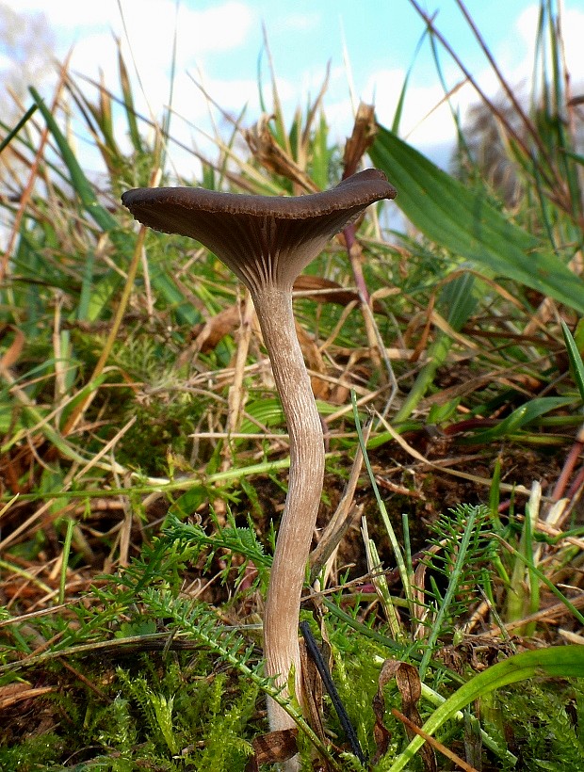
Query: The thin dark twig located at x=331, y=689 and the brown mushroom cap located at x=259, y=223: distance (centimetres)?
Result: approximately 6.4 cm
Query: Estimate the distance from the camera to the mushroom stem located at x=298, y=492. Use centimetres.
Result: approximately 14.0 cm
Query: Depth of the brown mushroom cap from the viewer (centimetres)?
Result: approximately 12.8 cm
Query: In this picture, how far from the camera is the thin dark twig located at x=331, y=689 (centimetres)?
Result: approximately 13.9 cm
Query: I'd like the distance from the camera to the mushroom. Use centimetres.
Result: approximately 13.9 cm
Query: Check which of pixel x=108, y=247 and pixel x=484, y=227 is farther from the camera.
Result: pixel x=108, y=247
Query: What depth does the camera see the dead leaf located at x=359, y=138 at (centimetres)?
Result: approximately 21.7 cm
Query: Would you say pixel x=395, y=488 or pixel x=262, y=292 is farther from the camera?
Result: pixel x=395, y=488
